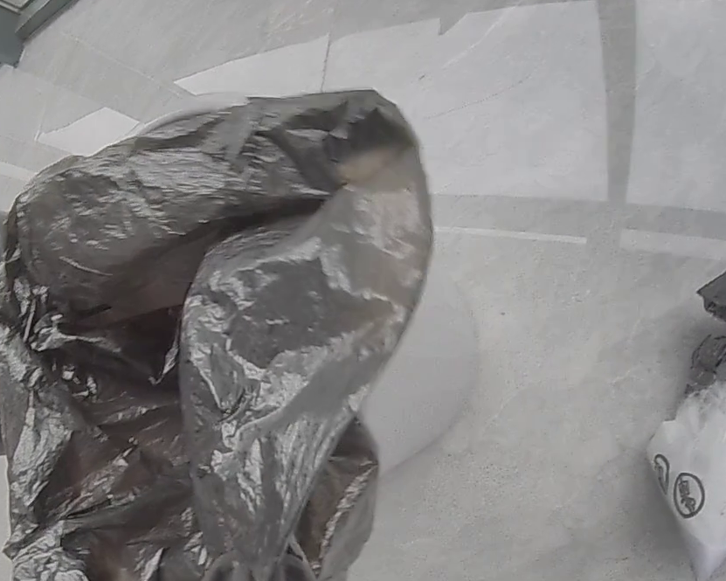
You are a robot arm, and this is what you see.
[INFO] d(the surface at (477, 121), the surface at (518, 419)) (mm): 244
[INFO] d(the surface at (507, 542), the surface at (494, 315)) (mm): 173
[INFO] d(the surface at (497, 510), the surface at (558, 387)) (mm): 103
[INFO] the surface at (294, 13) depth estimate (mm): 505
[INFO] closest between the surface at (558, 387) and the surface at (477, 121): surface at (558, 387)
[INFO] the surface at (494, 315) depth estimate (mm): 358
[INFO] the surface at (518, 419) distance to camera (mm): 336
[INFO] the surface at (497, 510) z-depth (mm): 329
